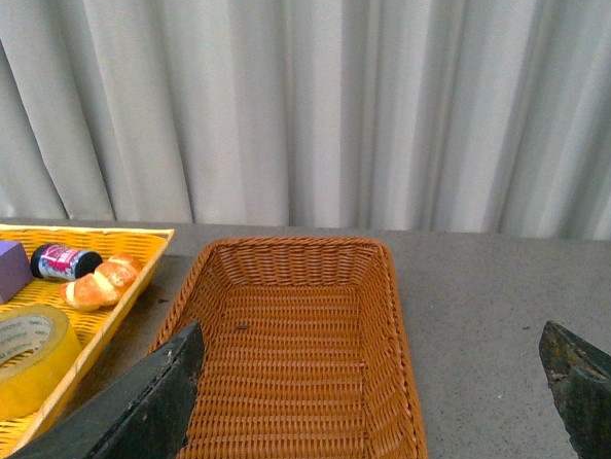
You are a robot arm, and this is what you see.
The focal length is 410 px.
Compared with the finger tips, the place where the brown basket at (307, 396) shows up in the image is lower.
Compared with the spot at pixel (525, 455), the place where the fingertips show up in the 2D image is higher.
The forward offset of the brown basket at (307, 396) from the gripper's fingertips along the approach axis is 196 millimetres.
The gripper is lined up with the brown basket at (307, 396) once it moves 31 millimetres to the left and 266 millimetres down.
